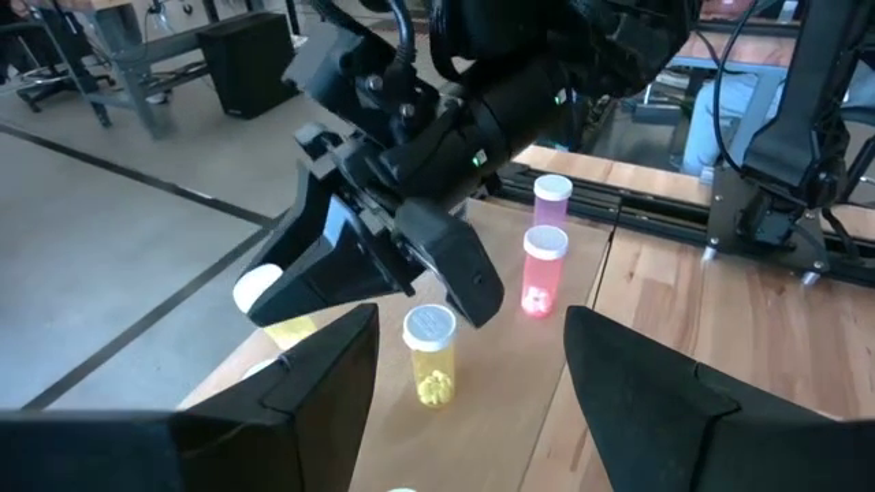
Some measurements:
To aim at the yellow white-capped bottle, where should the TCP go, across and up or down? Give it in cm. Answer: left: 1.5, then down: 7.0
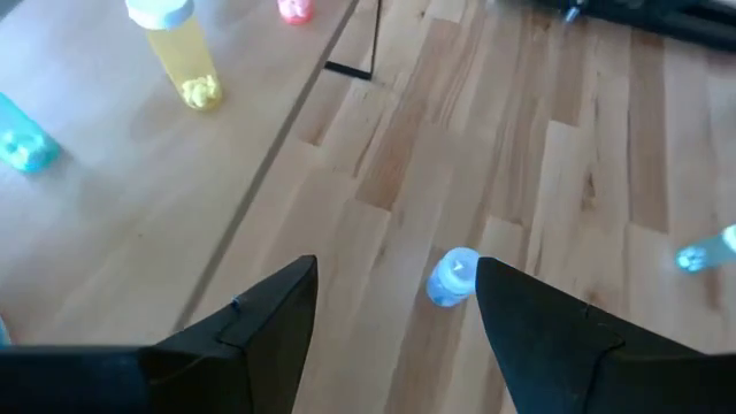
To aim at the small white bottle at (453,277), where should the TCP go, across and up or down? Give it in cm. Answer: right: 4.9, then down: 8.2
